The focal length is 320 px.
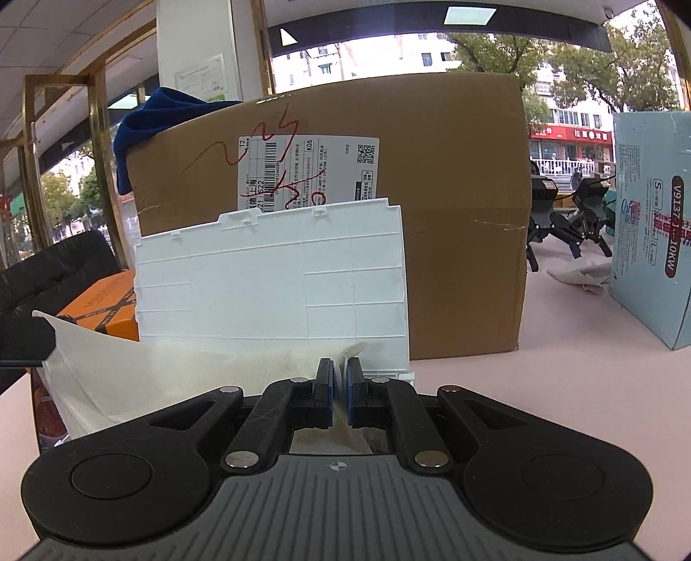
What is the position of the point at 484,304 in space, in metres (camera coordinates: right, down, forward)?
(0.147, 0.015, 0.295)

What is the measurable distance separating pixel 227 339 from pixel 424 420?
16.6 cm

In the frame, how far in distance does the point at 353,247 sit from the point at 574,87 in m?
4.41

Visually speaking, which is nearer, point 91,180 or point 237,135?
point 237,135

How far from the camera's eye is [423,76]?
0.22 m

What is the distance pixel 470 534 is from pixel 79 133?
4489 millimetres

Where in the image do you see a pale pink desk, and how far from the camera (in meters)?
(539,388), 0.255 meters

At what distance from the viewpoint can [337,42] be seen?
2.78 metres

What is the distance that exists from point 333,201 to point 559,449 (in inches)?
10.18

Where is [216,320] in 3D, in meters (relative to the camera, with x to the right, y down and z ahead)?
(-0.081, 0.021, 0.210)

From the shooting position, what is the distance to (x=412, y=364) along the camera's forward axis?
33.4 cm

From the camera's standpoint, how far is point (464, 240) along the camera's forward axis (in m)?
0.27

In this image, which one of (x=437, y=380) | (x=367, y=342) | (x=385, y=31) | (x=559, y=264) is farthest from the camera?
(x=385, y=31)

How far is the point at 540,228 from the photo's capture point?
0.53m

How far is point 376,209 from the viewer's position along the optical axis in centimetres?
18.3

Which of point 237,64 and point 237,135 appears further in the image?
point 237,64

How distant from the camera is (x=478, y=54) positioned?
2745mm

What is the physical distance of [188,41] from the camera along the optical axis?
1.23 meters
